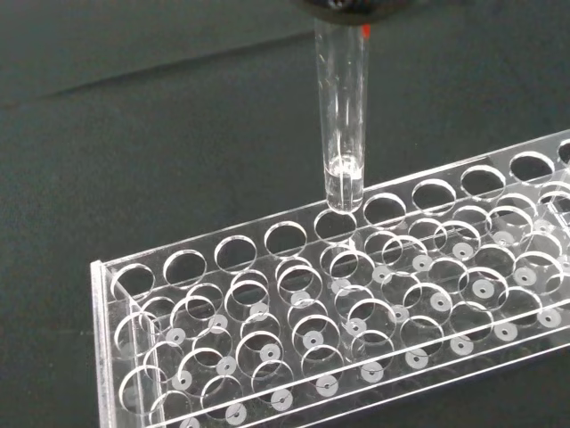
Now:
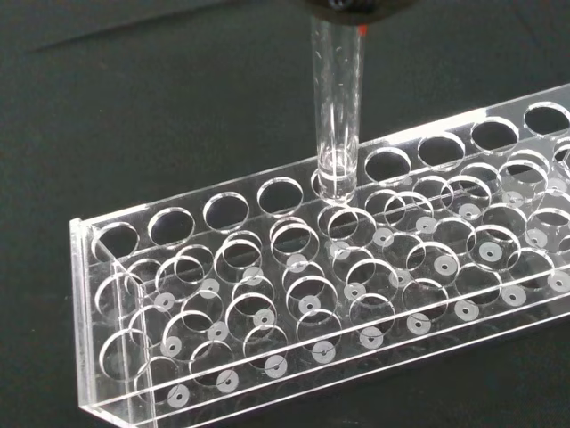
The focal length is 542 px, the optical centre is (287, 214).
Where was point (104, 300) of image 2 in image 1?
[121, 336]
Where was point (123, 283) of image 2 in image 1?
[137, 320]
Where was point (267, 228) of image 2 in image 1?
[273, 268]
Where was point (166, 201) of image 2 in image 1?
[180, 244]
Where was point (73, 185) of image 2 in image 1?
[88, 225]
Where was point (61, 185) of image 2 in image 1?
[77, 225]
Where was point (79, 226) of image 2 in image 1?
[99, 267]
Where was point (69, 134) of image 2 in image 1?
[84, 175]
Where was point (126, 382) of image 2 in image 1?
[142, 415]
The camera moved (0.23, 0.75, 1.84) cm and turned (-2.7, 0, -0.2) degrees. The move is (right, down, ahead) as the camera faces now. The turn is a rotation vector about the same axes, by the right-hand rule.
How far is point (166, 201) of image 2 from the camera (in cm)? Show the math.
Same point in image 1: (180, 244)
Lens distortion: small
Without the rotation = (180, 244) rotated by (2.7, 0, 0.2) degrees = (180, 218)
Shift in y = 218 - 201 = 17 px
Pixels from centre = 218 - 214 = 4 px
Depth = (focal length · move down - pixels from centre · move ahead) / shift = (542 · 0.75 - 4 · 1.84) / 17 = (406.5 - 7.36) / 17 = 399.14 / 17 = 23.5 cm
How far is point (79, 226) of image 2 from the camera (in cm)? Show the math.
Same point in image 1: (99, 267)
Lens distortion: small
Without the rotation = (99, 267) rotated by (2.7, 0, 0.2) degrees = (100, 241)
Shift in x = 100 - 79 = 21 px
Pixels from centre = 100 - 287 = -187 px
Depth = (focal length · move right - pixels from centre · move ahead) / shift = (542 · 0.23 - (-187) · 1.84) / 21 = (124.66 - (-344.08)) / 21 = 468.74 / 21 = 22.3 cm
